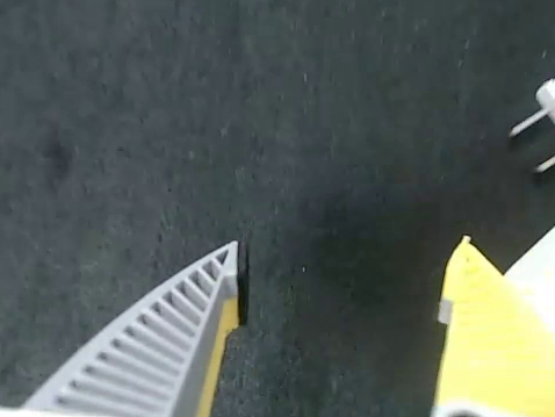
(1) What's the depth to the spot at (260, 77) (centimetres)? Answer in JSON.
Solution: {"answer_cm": 15.5}
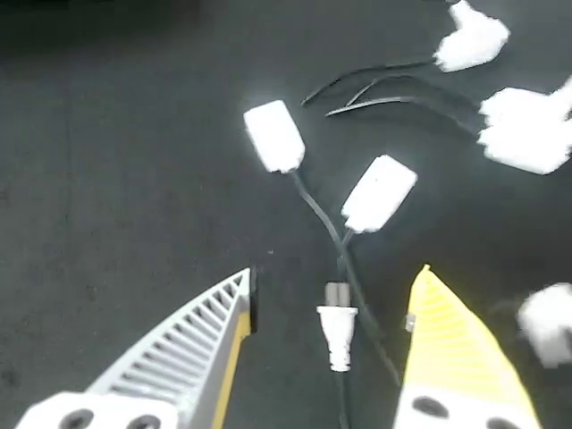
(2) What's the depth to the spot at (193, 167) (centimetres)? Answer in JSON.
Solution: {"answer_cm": 30.1}
